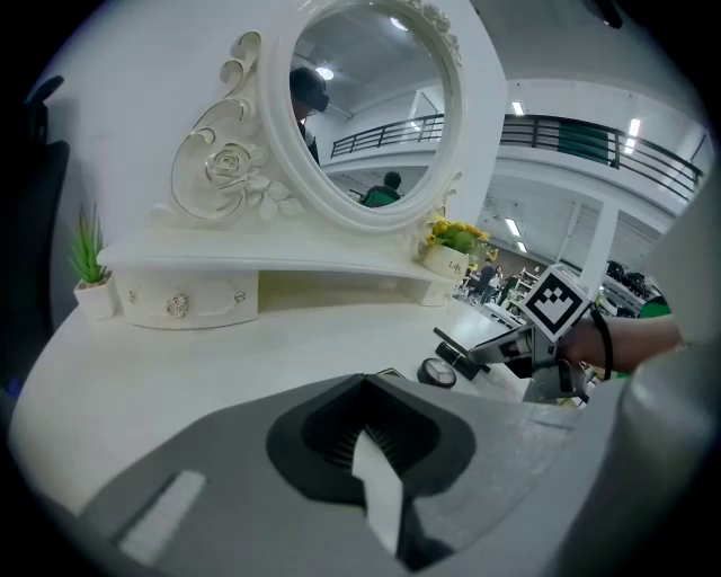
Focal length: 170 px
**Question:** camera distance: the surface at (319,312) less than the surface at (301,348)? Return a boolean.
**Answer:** false

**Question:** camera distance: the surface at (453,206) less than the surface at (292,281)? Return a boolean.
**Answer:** false

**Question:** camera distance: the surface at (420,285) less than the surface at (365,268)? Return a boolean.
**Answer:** false

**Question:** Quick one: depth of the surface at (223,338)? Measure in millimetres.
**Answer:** 157

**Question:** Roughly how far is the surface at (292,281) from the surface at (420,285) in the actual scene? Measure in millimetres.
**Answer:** 317

